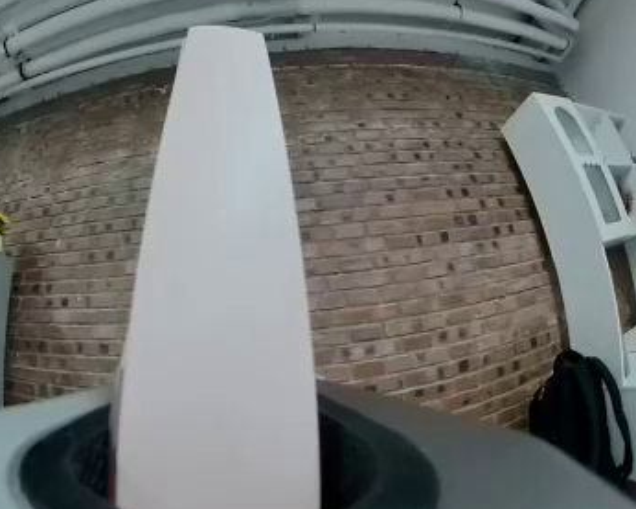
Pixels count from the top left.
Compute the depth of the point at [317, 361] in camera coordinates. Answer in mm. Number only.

902

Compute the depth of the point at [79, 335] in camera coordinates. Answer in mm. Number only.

740

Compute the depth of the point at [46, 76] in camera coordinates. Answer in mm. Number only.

789

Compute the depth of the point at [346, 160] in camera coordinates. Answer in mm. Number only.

1133

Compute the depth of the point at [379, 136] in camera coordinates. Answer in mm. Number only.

1202

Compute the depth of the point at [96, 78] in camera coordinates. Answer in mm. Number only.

1038

